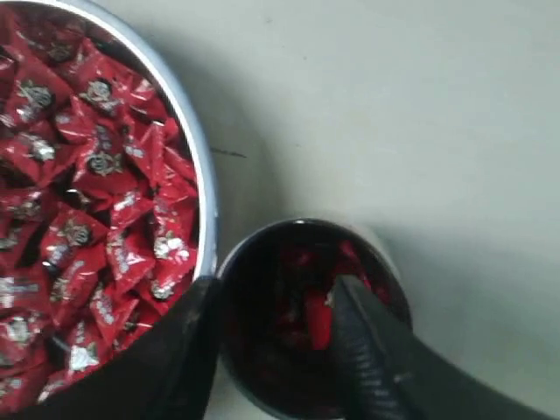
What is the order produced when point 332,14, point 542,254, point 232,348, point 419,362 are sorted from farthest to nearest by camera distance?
point 332,14, point 542,254, point 232,348, point 419,362

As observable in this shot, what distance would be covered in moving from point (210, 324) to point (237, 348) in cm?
5.3

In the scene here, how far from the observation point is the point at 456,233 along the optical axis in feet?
0.681

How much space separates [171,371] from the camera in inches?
2.86

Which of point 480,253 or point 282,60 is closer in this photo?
point 480,253

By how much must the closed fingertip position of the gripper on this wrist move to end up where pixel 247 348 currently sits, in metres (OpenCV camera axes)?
(-0.011, 0.025, 0.038)

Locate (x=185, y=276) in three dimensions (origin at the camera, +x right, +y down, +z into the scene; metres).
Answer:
(-0.044, 0.040, 0.204)

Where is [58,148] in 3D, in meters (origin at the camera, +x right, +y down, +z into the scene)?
(-0.107, -0.021, 0.211)

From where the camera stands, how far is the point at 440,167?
0.691ft

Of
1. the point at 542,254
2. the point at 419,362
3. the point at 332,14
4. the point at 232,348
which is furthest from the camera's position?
the point at 332,14

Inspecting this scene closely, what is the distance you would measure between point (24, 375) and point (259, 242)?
0.160 m

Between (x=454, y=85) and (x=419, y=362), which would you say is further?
(x=454, y=85)

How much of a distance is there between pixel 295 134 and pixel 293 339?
102 millimetres

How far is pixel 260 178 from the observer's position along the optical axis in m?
0.227

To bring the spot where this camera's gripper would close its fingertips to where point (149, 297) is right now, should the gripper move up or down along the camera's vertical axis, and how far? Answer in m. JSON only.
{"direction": "down", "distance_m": 0.020}

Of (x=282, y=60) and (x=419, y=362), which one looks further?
(x=282, y=60)

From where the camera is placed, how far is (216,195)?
0.633 ft

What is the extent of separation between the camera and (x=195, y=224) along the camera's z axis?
202 millimetres

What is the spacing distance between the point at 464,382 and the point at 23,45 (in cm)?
24.6

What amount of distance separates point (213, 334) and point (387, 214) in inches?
5.09

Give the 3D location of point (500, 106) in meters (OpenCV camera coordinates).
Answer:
(0.106, -0.041, 0.208)

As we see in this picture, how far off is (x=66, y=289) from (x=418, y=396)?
0.201 m

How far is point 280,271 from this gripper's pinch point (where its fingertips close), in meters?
0.071

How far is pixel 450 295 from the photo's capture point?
206mm

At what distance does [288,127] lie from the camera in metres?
0.226

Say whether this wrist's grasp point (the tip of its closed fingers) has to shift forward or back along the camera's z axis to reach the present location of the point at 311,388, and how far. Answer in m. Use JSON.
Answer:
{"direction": "forward", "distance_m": 0.031}

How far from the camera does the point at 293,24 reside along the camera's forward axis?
22.9cm
